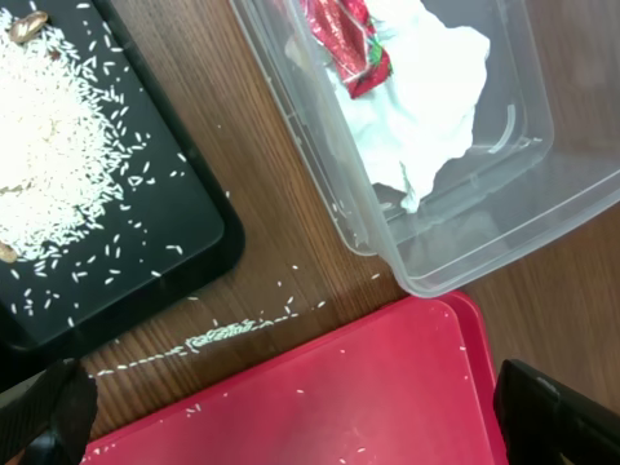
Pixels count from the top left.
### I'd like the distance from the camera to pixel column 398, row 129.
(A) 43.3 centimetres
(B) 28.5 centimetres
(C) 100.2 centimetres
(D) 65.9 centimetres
B

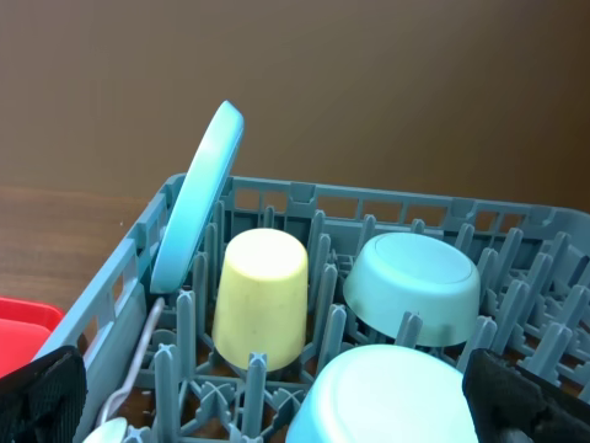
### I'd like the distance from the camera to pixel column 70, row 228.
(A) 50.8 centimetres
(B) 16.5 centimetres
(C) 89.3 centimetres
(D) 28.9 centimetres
A

